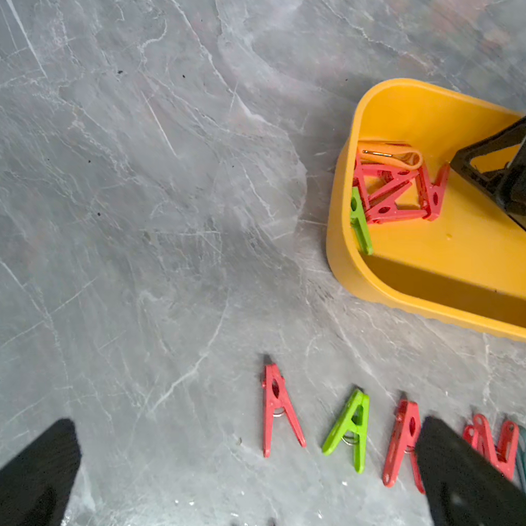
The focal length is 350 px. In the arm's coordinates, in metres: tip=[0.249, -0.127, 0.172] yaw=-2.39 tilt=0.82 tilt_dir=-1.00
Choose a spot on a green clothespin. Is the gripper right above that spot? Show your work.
Green clothespin: pixel (352, 422)
Going straight down, the gripper lands at: (212, 394)
Error right in the image ≈ 0.099 m
Error up in the image ≈ -0.019 m
Image right, in the arm's axes = (cos(yaw), sin(yaw)) = (cos(-2.39), sin(-2.39)) = (-0.731, -0.683)
Image up, in the arm's axes = (-sin(yaw), cos(yaw)) = (0.683, -0.731)
Move = error right * image right + error up * image up = 0.099 * (-0.731, -0.683) + (-0.019) * (0.683, -0.731) = (-0.085, -0.054) m
Goal = tip + move = (0.249, -0.127) + (-0.085, -0.054) = (0.164, -0.181) m
Distance to move = sqrt((-0.085)^2 + (-0.054)^2) = 0.101 m
Lined up (within 0.02 m)? 0.101 >= 0.02, so no
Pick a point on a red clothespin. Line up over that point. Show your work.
Red clothespin: pixel (408, 415)
Going straight down, the gripper lands at: (212, 394)
Error right in the image ≈ 0.141 m
Error up in the image ≈ -0.015 m
Image right, in the arm's axes = (cos(yaw), sin(yaw)) = (cos(-2.39), sin(-2.39)) = (-0.731, -0.683)
Image up, in the arm's axes = (-sin(yaw), cos(yaw)) = (0.683, -0.731)
Move = error right * image right + error up * image up = 0.141 * (-0.731, -0.683) + (-0.015) * (0.683, -0.731) = (-0.113, -0.085) m
Goal = tip + move = (0.249, -0.127) + (-0.113, -0.085) = (0.136, -0.212) m
Distance to move = sqrt((-0.113)^2 + (-0.085)^2) = 0.141 m
Lined up before the move (within 0.02 m)? 0.141 >= 0.02, so no
